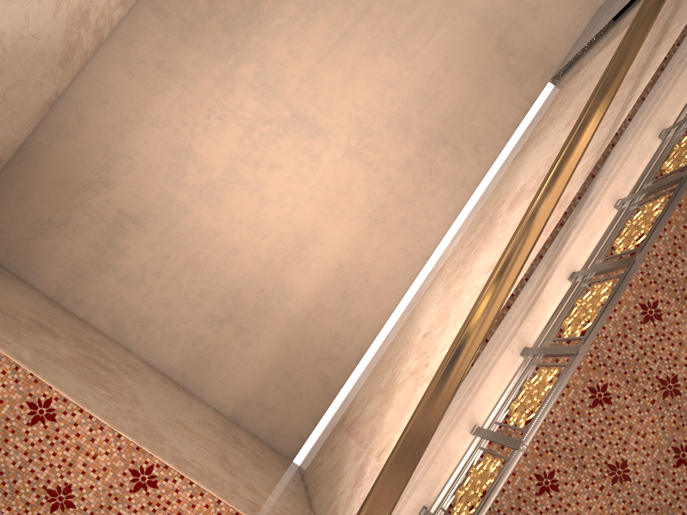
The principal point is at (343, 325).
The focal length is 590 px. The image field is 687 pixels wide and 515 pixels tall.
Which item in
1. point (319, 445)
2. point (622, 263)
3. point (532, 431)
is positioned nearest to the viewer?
point (532, 431)

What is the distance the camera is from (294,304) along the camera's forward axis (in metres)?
5.93

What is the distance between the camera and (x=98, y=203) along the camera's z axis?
18.9ft

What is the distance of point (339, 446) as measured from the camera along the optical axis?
4.64 meters

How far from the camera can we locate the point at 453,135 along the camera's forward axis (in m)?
6.25

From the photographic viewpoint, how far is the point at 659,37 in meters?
3.66

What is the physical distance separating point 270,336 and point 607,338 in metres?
3.47

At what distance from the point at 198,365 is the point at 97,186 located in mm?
2004

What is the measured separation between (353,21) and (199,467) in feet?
16.6

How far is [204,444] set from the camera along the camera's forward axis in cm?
382

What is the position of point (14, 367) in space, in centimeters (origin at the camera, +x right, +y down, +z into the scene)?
(-154, 20, 276)

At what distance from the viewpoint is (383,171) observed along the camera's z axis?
6134 millimetres

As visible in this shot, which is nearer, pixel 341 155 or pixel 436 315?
pixel 436 315

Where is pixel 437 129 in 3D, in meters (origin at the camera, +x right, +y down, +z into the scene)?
(0.99, -2.06, 6.23)

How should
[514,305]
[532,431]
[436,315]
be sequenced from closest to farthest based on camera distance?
1. [532,431]
2. [514,305]
3. [436,315]

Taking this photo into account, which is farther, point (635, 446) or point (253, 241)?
point (253, 241)

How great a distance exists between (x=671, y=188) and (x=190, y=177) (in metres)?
4.30

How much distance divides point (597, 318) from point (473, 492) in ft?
2.81

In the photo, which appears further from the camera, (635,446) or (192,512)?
(635,446)

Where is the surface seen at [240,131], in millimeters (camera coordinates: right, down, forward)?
(-1040, -1962, 5967)

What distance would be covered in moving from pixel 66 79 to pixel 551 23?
5089 millimetres

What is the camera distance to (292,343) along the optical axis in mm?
5905

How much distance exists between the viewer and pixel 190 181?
5873 mm
